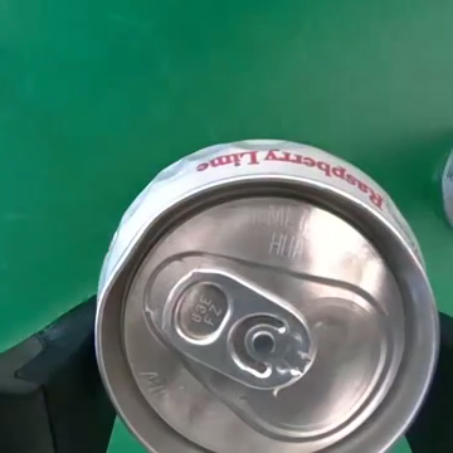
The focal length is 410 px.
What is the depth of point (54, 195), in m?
0.20
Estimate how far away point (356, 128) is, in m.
0.18
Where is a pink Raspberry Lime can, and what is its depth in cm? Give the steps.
Position in the image: (264, 301)
Endpoints: (98, 296), (433, 296)
Span in the image = 433 - 98 = 335 px
Real span ≈ 6.7 cm
Depth = focal length * real span / span in the image = 410 * 6.7 / 335 = 8.2 cm
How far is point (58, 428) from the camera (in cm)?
6.5
